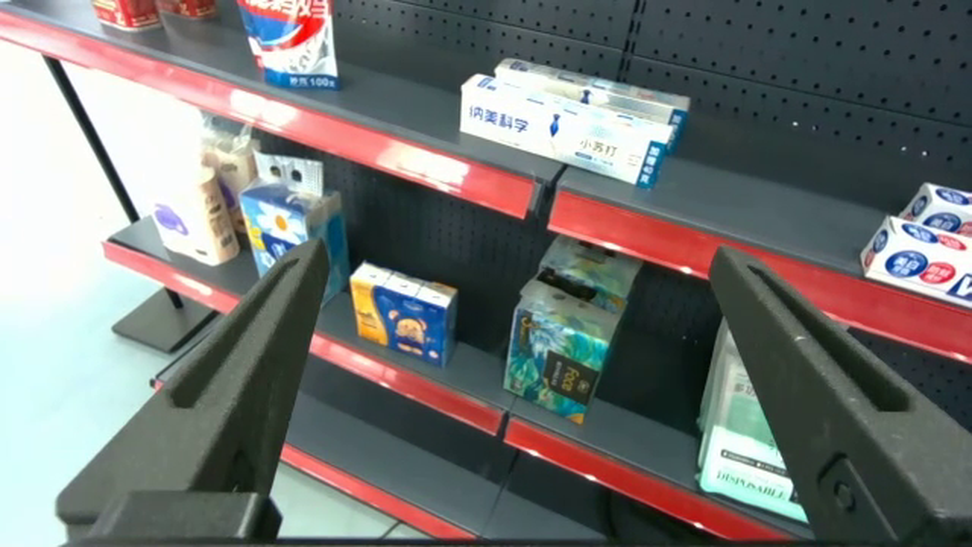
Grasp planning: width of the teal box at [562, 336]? My estimate is 13.1 centimeters.
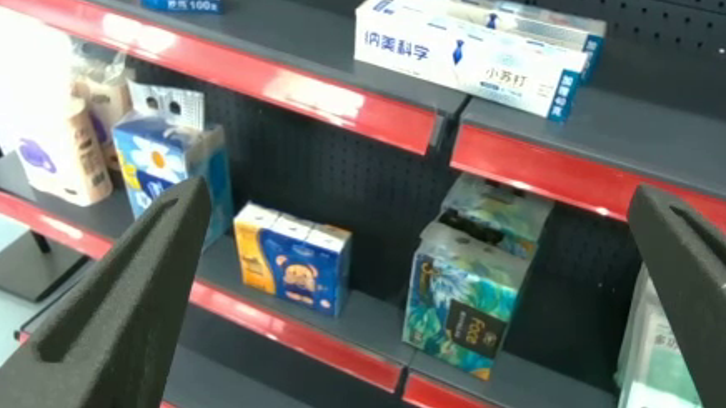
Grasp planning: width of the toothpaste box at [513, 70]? My estimate is 5.9 centimeters.
